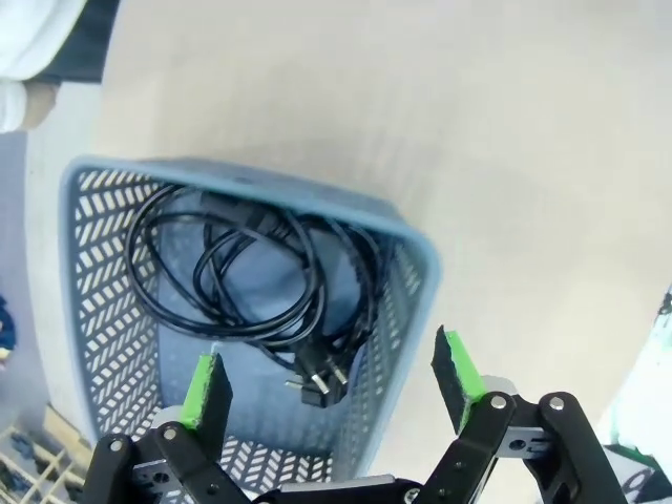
[INFO] the black plug near (320,383) distance from lens: 28 centimetres
[INFO] viewer distance to the spot at pixel (477,454): 8 centimetres
[INFO] depth of the spot at pixel (460,271): 31 centimetres
[INFO] nearer item, the spot at pixel (102,315) vs the spot at pixel (612,381): The spot at pixel (102,315)
